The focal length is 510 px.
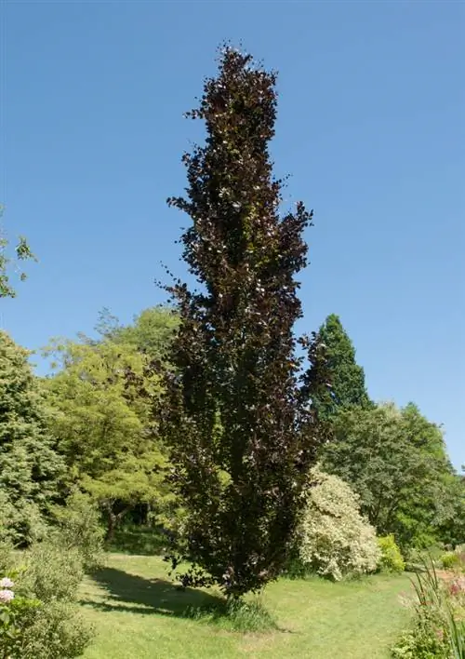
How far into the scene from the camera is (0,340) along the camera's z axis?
77.2 ft

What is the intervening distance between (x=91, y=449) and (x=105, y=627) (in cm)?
1458

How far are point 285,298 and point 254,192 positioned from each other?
2.75 meters

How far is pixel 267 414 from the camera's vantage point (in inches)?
434

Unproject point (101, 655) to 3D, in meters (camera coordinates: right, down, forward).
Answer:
(-2.07, 5.17, 8.08)

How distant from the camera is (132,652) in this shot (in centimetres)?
852

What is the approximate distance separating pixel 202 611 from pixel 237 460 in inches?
139

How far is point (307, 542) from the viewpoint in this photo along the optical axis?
2127 centimetres

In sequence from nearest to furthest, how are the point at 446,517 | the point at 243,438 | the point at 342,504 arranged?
the point at 243,438
the point at 342,504
the point at 446,517

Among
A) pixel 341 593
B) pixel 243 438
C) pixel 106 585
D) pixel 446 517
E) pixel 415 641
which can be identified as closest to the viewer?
pixel 415 641

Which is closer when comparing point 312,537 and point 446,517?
point 312,537

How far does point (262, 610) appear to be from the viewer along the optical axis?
1164cm

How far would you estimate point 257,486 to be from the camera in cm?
1092

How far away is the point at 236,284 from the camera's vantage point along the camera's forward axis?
1194cm

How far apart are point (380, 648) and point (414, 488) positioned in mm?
23774

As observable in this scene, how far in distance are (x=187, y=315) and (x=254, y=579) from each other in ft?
20.4

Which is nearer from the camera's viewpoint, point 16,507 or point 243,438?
point 243,438

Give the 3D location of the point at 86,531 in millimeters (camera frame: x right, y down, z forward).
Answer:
(-3965, 5511, 13883)

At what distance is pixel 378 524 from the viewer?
34.7 m

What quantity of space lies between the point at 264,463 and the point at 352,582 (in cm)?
1408

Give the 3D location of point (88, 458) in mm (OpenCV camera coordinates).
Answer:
(-6578, 5897, 23328)

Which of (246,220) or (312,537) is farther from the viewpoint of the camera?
(312,537)

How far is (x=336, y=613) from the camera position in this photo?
1438 cm
